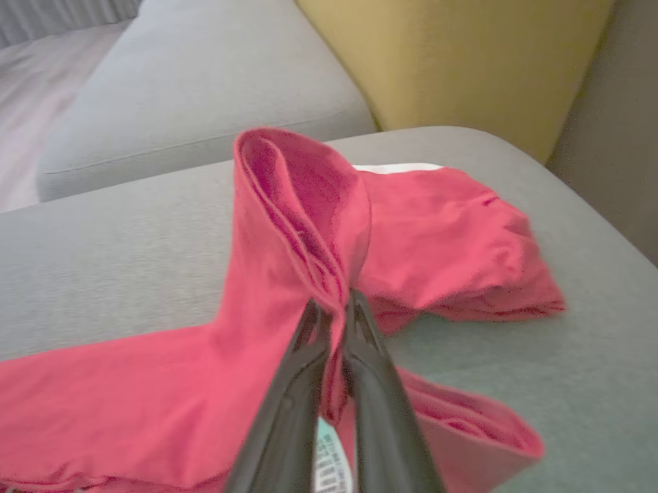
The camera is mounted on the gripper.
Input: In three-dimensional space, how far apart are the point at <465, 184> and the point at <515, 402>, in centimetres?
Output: 16.7 cm
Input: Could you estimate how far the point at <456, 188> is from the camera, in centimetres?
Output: 27.3 cm
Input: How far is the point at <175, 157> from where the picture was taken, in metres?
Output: 0.514 m
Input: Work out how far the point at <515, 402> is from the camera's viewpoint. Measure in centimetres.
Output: 17.9 cm
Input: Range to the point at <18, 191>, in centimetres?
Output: 113.1 cm
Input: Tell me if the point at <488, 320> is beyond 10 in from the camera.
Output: no
